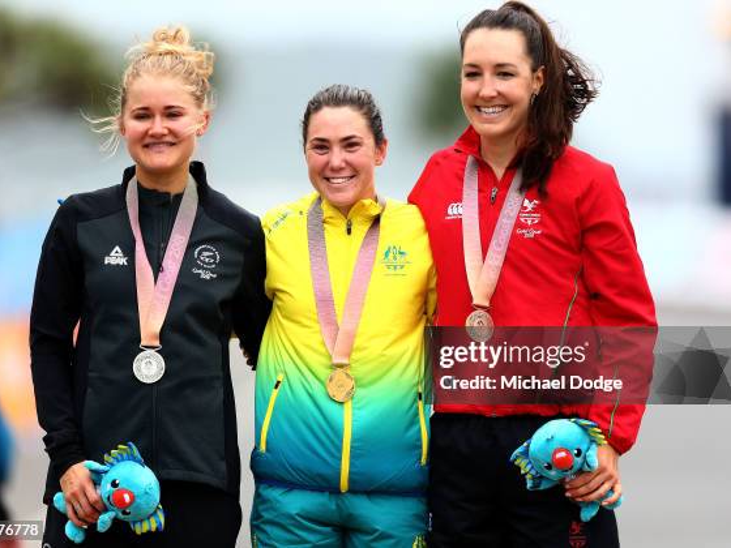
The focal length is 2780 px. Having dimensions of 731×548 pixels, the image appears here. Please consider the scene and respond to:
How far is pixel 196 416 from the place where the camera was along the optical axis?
7998 mm

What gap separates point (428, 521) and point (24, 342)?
13073 mm

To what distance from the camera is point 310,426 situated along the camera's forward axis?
8242 mm

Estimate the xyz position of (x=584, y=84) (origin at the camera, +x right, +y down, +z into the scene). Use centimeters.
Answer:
(68, -59, 868)

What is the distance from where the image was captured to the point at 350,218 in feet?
28.2

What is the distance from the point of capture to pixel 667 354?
9.76 meters

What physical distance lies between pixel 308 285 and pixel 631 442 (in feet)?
3.58

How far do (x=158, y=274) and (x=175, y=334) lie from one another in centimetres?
20

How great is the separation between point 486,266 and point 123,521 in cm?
130

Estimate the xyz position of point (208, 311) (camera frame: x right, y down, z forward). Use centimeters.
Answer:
(-46, 11, 809)

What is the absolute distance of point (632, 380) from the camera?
815cm

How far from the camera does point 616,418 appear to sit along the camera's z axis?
8.13 meters

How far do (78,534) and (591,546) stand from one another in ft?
4.94

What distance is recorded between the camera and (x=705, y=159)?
253 feet

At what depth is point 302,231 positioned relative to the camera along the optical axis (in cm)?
861

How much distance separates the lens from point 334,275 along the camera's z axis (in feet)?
27.8

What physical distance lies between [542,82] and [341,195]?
2.32 ft

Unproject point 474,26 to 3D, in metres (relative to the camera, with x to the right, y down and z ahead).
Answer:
(0.33, -0.76, 8.51)
